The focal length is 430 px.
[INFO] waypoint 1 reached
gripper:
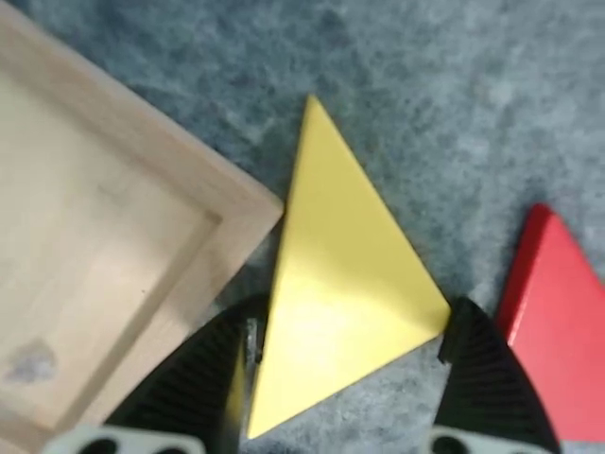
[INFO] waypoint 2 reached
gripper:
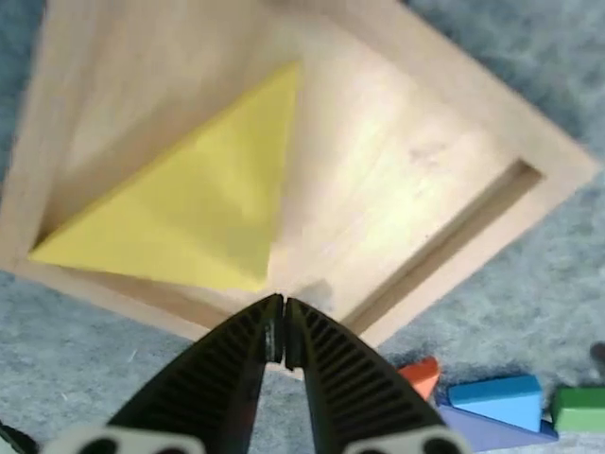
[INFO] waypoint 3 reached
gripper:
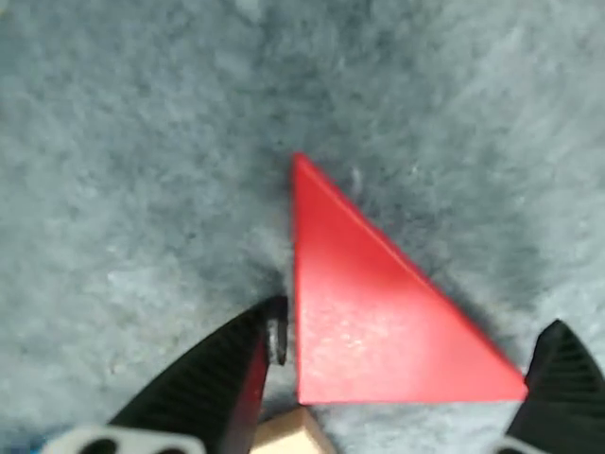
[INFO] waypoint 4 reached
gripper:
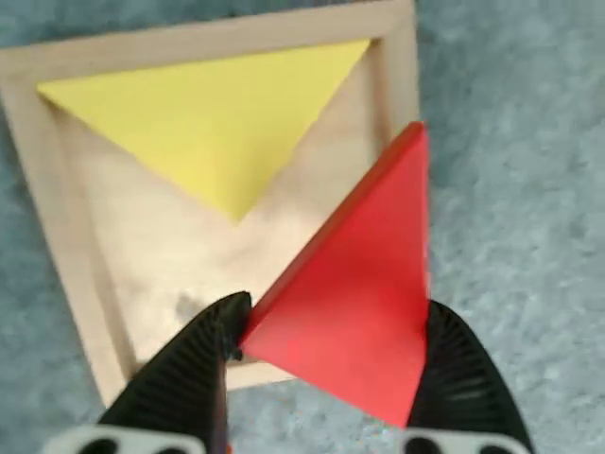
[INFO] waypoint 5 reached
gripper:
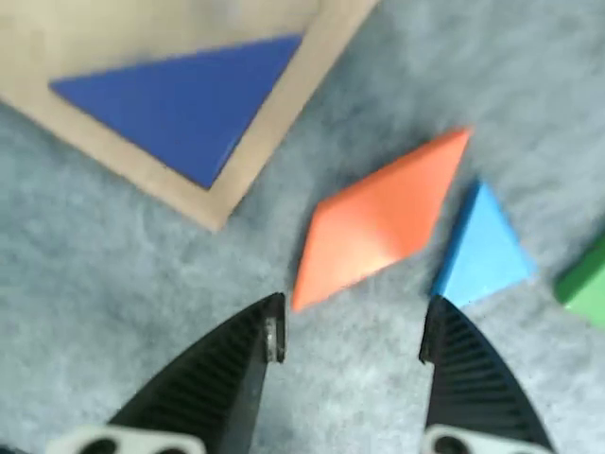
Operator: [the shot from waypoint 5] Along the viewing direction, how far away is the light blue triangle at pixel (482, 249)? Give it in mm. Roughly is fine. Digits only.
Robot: 127
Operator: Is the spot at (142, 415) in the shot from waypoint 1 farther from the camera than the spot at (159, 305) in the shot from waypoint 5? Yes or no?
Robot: no
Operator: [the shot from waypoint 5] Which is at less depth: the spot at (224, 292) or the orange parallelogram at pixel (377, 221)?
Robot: orange parallelogram at pixel (377, 221)
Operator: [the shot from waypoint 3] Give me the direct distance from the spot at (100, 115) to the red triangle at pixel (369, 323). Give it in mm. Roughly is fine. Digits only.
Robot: 80
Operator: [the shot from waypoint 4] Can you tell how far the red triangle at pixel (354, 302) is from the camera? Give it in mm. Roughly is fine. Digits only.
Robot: 103
